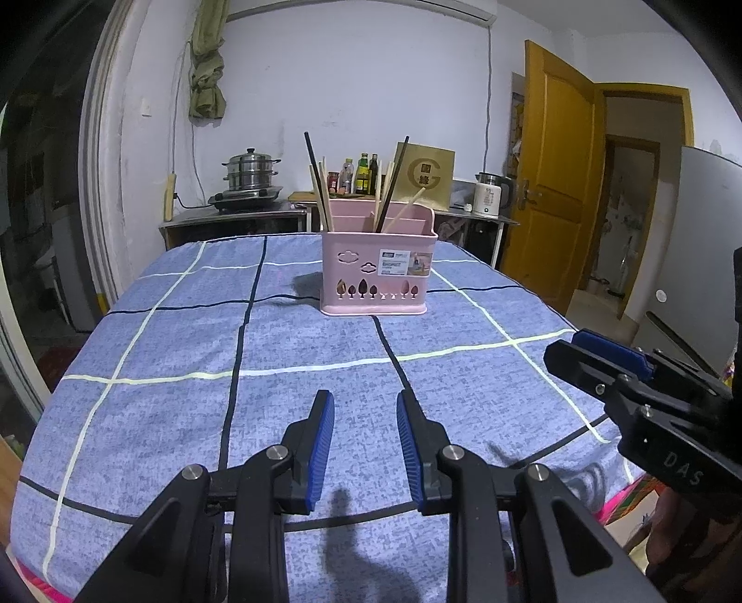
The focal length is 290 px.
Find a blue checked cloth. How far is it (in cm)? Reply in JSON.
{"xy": [137, 409], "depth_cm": 19.3}
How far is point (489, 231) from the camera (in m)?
1.547
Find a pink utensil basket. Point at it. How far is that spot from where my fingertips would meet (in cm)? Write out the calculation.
Where the fingertips would meet: at (367, 398), depth ≈ 13.1 cm
Pink utensil basket: at (372, 273), depth ≈ 35.2 cm
Ahead = object depth − fingertip depth = 35.2 − 13.1 = 22.1 cm
Right of the fingertips ≈ 0.6 cm
Down from the fingertips ≈ -9.8 cm
Straight-line distance = √(ahead² + right² + down²) = √(22.1² + 0.6² + (-9.8)²) = 24.2 cm
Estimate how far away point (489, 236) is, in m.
1.565
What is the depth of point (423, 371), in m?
0.284
